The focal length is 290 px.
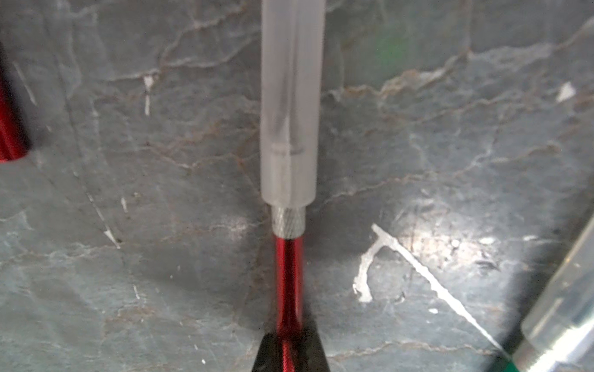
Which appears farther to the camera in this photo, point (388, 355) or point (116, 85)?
point (388, 355)

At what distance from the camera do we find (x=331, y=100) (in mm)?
63

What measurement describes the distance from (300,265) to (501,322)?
0.197ft

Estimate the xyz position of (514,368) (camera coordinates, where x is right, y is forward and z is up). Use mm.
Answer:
(62, 84, -49)

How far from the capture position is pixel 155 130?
0.069 meters

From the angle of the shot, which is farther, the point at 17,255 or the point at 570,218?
the point at 17,255

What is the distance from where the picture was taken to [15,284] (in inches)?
3.77

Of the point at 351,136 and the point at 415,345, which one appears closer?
the point at 351,136

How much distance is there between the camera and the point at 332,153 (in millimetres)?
67

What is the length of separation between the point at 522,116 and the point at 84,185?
0.106 m

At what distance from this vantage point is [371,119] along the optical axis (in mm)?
64

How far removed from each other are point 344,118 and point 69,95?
0.064m

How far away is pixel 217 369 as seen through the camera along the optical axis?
0.344 feet

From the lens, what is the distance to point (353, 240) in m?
0.077

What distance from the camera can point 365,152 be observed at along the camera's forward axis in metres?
0.067

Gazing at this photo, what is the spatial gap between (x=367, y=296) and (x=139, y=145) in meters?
0.072

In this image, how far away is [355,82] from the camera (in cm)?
6.1

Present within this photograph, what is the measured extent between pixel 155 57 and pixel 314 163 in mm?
40

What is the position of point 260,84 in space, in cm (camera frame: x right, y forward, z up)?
(-0.8, 6.2, 2.0)

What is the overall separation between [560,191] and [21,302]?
164mm

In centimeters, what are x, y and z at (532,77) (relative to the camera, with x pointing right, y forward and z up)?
(4.6, 5.8, 2.0)
